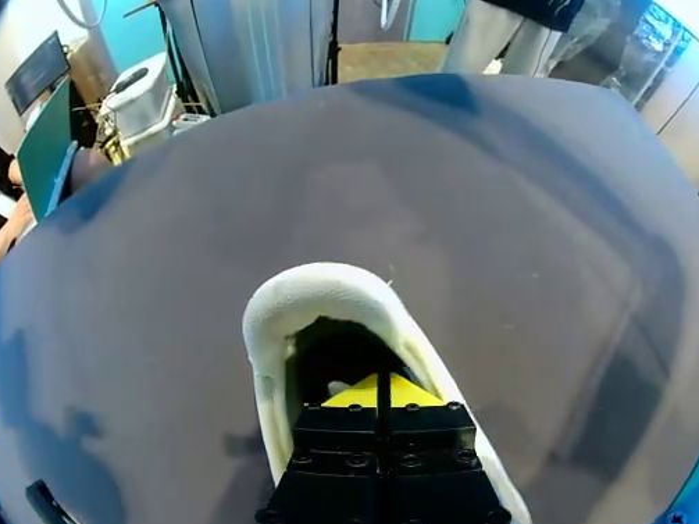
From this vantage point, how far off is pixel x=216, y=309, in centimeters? It's roughly 19.2 centimeters from the lens.
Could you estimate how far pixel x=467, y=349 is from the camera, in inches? Pixel x=467, y=349 sits about 7.1 inches away.
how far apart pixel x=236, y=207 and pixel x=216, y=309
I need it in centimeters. Approximately 8.5 centimeters.
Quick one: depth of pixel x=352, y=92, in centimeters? Approximately 29.3 centimeters.
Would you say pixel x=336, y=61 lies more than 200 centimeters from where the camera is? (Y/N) N
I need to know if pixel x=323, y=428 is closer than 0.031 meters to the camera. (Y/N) N
